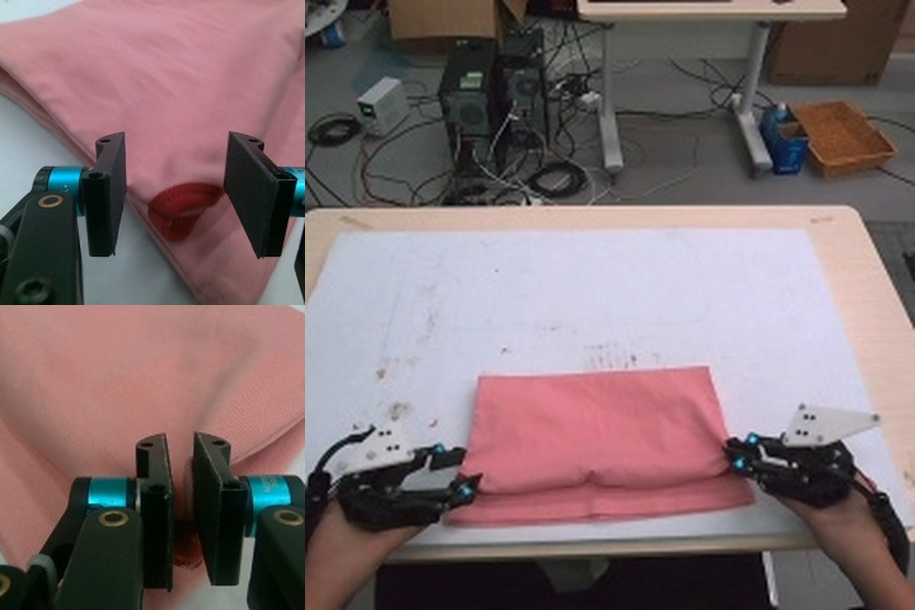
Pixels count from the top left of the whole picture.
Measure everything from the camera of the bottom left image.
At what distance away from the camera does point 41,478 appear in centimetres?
14.2

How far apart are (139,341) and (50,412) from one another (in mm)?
74

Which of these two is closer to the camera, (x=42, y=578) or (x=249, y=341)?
(x=42, y=578)

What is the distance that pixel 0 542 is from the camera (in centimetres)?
13.0

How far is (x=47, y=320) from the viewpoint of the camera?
0.21 meters

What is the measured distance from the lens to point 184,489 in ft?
0.39

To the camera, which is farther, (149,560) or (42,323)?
(42,323)

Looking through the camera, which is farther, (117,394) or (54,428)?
(117,394)

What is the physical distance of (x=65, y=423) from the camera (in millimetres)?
148

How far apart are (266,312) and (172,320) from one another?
55 mm

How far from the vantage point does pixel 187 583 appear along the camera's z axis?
0.11 metres

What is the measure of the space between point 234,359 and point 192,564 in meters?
0.11

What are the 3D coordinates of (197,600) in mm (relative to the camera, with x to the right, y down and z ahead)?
(15, 47, 113)

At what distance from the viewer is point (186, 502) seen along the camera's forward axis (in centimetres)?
11.6

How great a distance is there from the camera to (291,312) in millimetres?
206

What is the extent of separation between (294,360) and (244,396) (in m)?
0.04

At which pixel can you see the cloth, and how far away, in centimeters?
(126, 362), 18.6 centimeters

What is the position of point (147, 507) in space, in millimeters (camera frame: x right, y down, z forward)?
(-1, 12, 81)
